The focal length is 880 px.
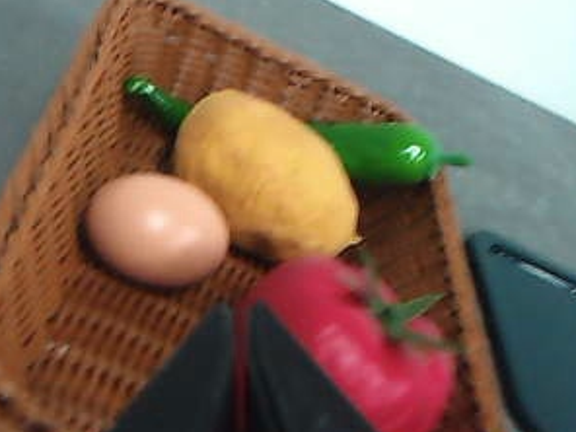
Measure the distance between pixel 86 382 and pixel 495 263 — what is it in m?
0.314

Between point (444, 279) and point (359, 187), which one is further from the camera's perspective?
point (359, 187)

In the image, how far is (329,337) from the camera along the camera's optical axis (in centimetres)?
29.3

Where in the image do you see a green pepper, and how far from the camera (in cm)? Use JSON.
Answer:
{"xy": [382, 152], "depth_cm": 44.1}

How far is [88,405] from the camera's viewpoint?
1.022 feet

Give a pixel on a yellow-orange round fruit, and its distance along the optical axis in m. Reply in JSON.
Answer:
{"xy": [263, 172], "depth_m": 0.379}

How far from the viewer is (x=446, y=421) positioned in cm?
34.4

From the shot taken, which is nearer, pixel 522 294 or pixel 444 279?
pixel 444 279

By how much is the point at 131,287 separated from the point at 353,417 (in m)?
0.276

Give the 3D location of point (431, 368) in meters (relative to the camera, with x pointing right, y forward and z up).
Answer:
(0.048, 0.310, -0.051)

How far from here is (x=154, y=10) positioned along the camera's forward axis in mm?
453

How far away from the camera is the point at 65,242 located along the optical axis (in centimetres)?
33.7

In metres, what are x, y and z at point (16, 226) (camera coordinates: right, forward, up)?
(-0.086, 0.278, -0.003)

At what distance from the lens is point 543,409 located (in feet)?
1.523

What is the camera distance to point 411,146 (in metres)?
0.440

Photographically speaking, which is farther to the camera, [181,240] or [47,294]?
[181,240]

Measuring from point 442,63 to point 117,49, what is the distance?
44.7cm

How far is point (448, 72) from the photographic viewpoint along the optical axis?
2.552ft

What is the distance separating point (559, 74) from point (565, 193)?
6.52 inches

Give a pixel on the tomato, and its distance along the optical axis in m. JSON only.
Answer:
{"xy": [372, 368], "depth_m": 0.294}
